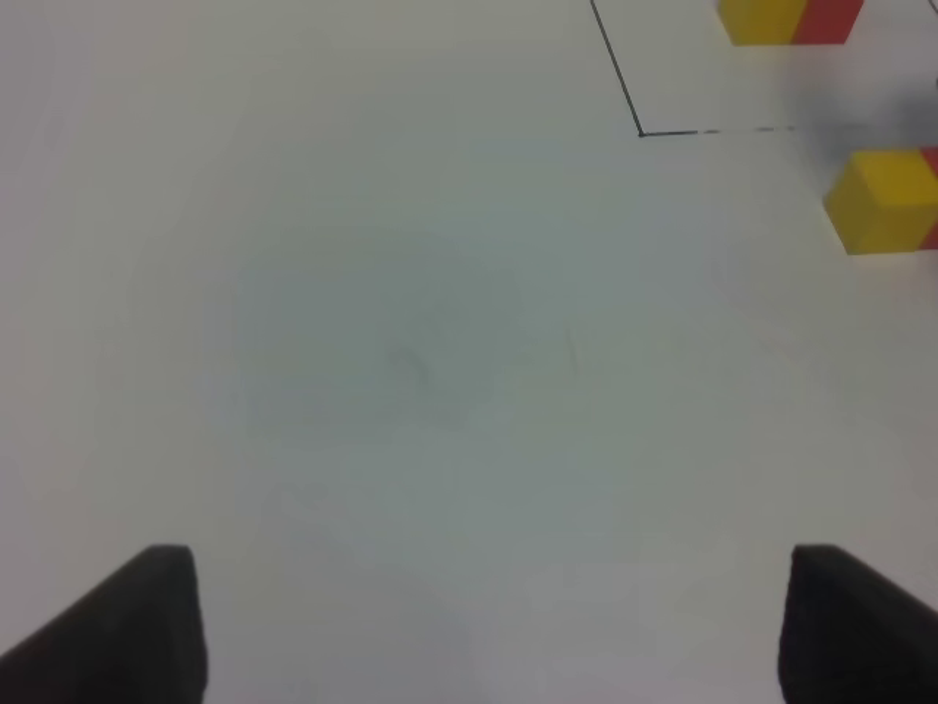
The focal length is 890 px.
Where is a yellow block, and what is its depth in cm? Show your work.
Position in the image: (880, 198)
Endpoints: (879, 149), (883, 252)
Size in pixels = √((883 - 879)² + (252 - 149)²) = 103 px
Actual size ≈ 5.4 cm
Depth = focal length · actual size / size in pixels = 890 · 5.4 / 103 = 46.7 cm
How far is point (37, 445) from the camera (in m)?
0.41
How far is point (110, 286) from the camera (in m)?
0.46
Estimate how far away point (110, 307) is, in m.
0.45
